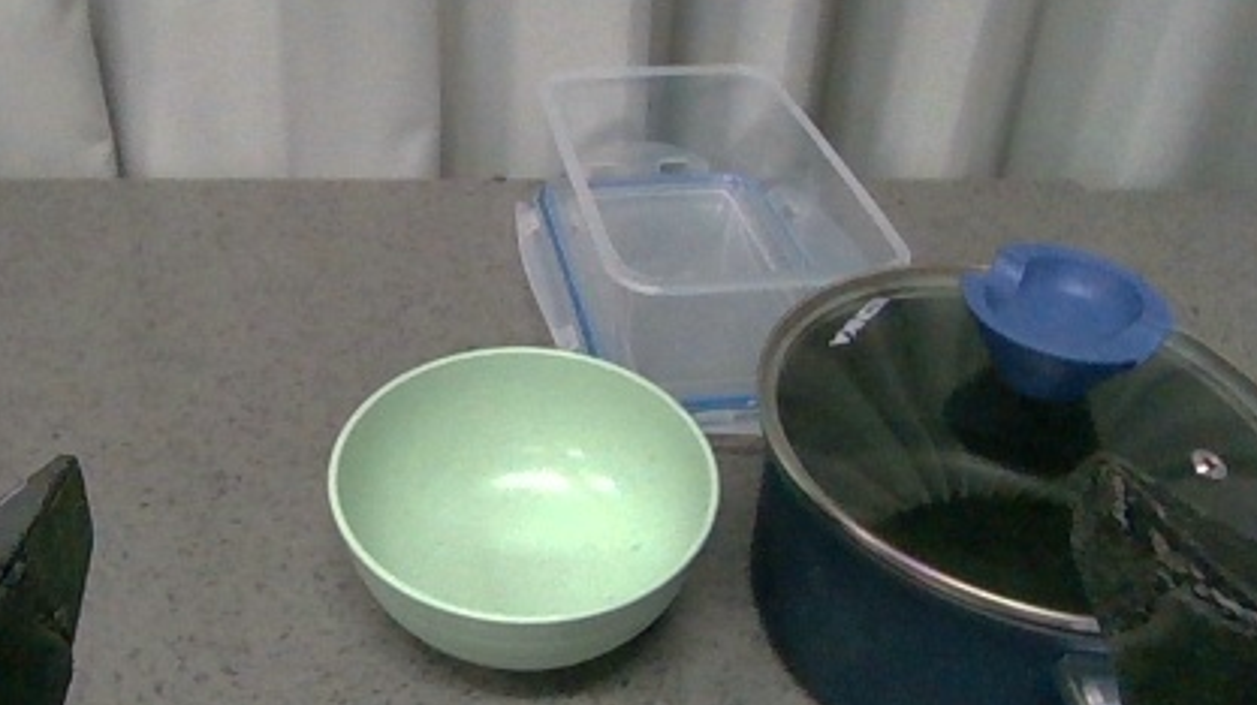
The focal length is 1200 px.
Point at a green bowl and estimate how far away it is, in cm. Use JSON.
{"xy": [526, 507], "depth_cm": 46.5}
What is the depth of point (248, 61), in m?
0.673
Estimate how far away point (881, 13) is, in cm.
69.5
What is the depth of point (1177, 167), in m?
0.712
